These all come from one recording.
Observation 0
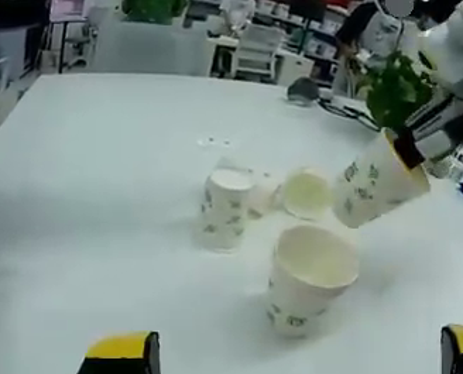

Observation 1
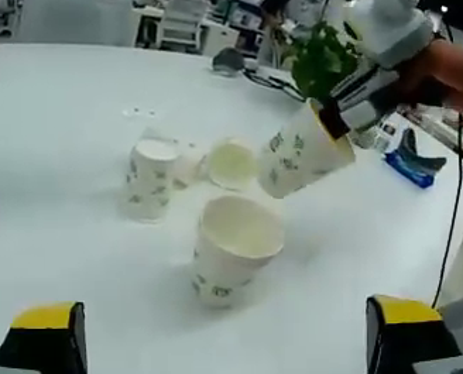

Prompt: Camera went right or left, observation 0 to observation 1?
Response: right

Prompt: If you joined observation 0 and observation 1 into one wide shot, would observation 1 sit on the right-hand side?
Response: yes

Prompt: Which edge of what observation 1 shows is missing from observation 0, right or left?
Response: right

